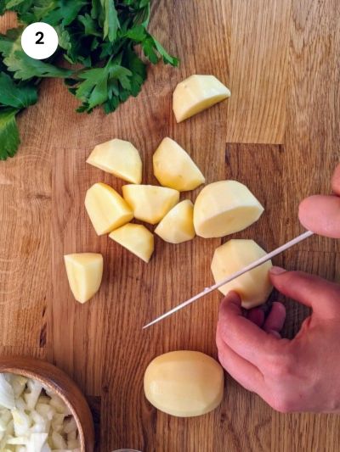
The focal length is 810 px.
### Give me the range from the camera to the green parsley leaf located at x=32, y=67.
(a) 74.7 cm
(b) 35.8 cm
(a)

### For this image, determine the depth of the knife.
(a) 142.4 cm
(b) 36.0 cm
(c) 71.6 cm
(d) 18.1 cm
(c)

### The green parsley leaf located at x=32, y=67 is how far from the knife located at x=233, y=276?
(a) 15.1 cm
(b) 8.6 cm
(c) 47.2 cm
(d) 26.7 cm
(d)

